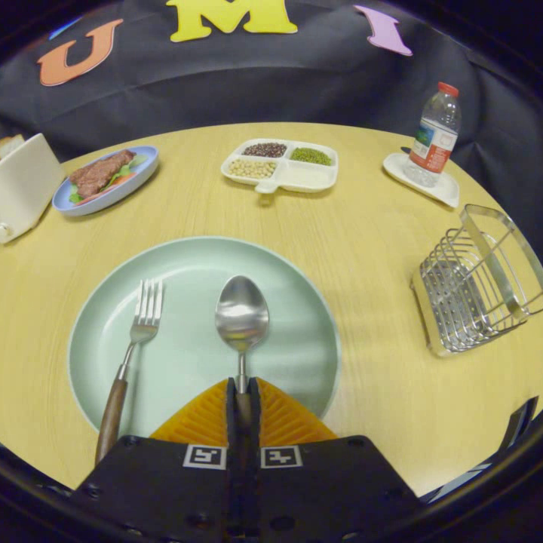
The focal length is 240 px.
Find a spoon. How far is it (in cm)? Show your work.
Pixel: (240, 310)
Edge pixels: (224, 340), (268, 325)
Span in the image = sqrt((268 - 224)^2 + (340 - 325)^2) = 46 px
Physical span ≈ 3.3 cm
Depth = focal length * physical span / span in the image = 240 * 3.3 / 46 = 17.2 cm
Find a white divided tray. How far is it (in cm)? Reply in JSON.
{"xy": [300, 176], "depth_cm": 29.1}
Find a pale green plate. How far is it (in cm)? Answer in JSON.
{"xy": [186, 359], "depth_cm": 16.6}
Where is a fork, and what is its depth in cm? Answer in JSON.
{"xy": [145, 321], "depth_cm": 18.1}
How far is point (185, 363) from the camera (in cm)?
16.4
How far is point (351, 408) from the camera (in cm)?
13.8
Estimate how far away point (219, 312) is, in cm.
17.6
